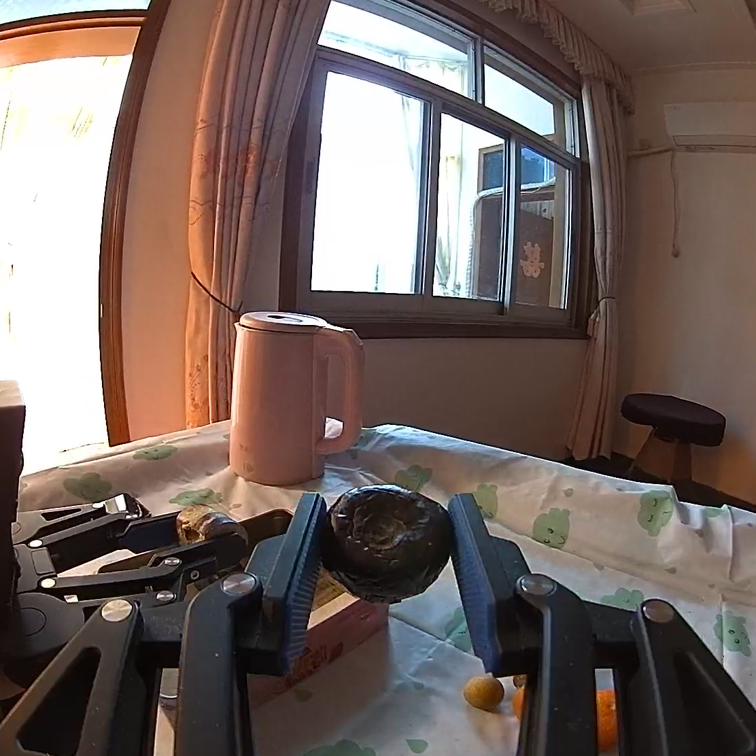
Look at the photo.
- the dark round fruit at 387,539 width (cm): 3
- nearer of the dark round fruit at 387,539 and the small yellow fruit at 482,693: dark round fruit
